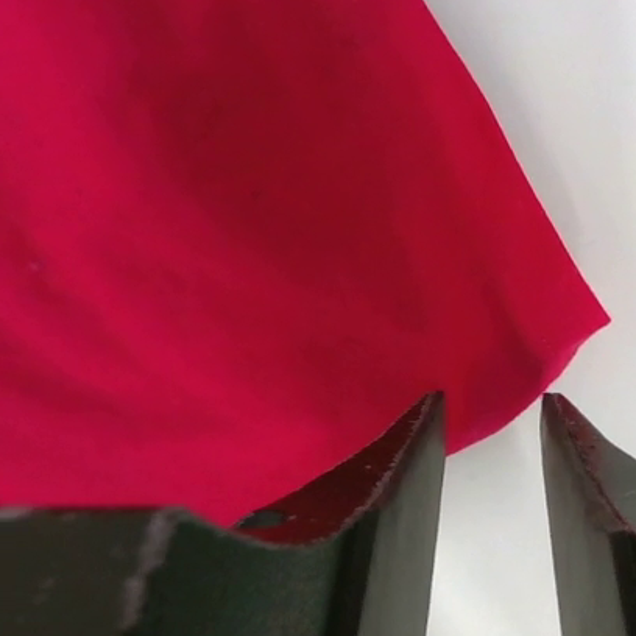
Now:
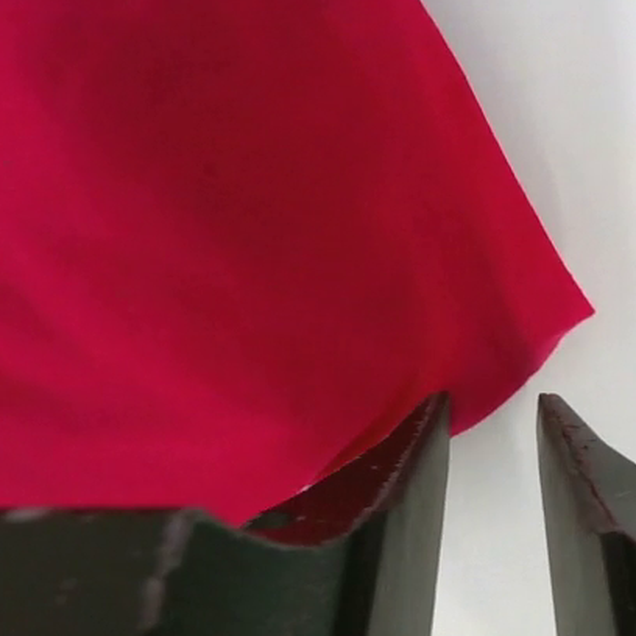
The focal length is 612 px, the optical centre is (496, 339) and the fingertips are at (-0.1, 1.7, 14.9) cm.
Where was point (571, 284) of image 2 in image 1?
[588, 294]
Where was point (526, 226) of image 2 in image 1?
[543, 239]
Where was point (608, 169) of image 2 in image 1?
[623, 186]
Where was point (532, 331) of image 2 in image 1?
[549, 339]
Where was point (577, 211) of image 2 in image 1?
[594, 225]
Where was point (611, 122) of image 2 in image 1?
[626, 143]
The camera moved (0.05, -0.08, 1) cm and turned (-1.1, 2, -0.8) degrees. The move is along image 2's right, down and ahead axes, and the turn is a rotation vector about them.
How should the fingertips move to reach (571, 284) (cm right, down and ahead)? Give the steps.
Match in image 1: (588, 294)
Lens distortion: small
With the camera's turn undone = (588, 294) rotated by (1.1, -2, 0.8) degrees = (567, 284)
Disparity in x = 567 - 571 = -4 px, too small to triangulate
Depth by eye: about 15.5 cm
Right of the camera = (x - centre x) * depth / focal length = (571 - 496) * 15.5 / 612 = 1.9 cm
Down from the camera = (y - centre y) * depth / focal length = (284 - 339) * 15.5 / 612 = -1.4 cm
Offset = (right, down, depth) - fingertips = (1.9, -1.4, 15.5) - (-0.1, 1.7, 14.9) = (2.0, -3.1, 0.6) cm
Between the fingers? no
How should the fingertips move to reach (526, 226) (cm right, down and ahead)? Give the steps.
Match in image 1: (543, 239)
Lens distortion: small
With the camera's turn undone = (543, 239) rotated by (1.1, -2, 0.8) degrees = (523, 228)
Disparity in x = 523 - 526 = -3 px, too small to triangulate
Depth by eye: about 14.7 cm
Right of the camera = (x - centre x) * depth / focal length = (526 - 496) * 14.7 / 612 = 0.7 cm
Down from the camera = (y - centre y) * depth / focal length = (226 - 339) * 14.7 / 612 = -2.7 cm
Offset = (right, down, depth) - fingertips = (0.7, -2.7, 14.7) - (-0.1, 1.7, 14.9) = (0.8, -4.4, -0.2) cm
Between the fingers? no
